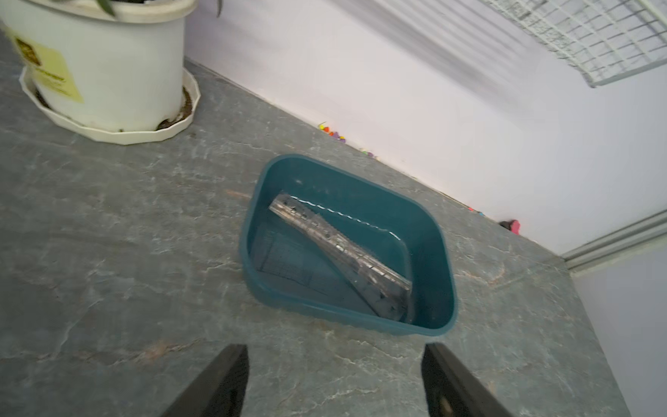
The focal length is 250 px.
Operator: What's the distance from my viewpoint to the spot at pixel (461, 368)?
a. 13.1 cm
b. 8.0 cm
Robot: b
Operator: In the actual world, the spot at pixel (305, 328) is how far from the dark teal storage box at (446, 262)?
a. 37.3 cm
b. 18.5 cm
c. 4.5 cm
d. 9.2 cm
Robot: b
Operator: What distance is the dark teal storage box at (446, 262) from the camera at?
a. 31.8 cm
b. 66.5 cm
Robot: a
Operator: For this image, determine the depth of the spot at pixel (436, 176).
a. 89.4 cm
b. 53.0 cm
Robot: b
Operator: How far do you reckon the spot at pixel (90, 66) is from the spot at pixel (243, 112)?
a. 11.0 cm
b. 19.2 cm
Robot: b
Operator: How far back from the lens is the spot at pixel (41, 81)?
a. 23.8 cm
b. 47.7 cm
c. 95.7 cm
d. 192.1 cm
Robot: a
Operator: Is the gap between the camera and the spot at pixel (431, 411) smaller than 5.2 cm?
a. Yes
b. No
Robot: b
